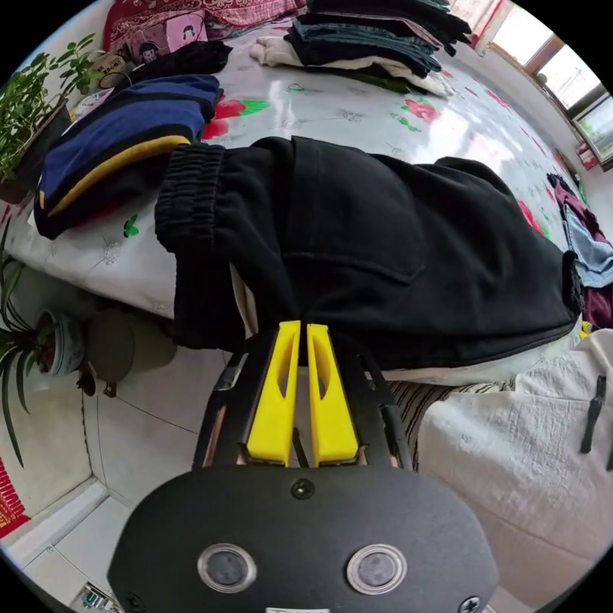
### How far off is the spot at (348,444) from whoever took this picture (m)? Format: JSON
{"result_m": 0.060}

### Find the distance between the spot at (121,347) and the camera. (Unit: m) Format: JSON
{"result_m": 0.586}

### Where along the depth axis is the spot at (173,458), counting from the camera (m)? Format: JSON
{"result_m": 0.885}

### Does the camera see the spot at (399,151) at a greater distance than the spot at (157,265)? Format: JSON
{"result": true}

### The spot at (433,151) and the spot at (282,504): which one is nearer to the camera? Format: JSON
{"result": "spot at (282,504)"}

